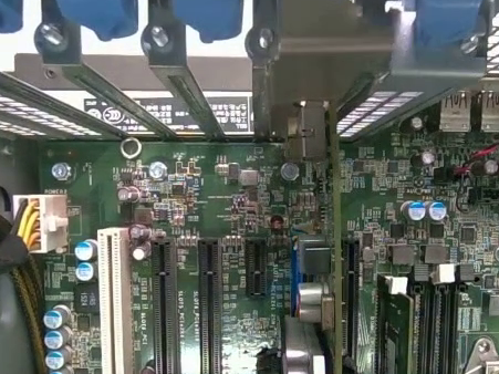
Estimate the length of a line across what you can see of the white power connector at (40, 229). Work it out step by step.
Physical span ≈ 2.3 cm
Endpoints: (40, 195), (40, 252)
Span in the image = 252 - 195 = 57 px
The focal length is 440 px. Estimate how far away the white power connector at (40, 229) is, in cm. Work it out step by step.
Distance from the camera = focal length × physical span / span in the image = 440 × 2.3 / 57 = 17.8 cm
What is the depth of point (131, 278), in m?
0.19
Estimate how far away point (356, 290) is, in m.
0.20
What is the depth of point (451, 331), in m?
0.20
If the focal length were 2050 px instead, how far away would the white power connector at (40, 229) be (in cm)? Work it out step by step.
Distance from the camera = focal length × physical span / span in the image = 2050 × 2.3 / 57 = 82.7 cm
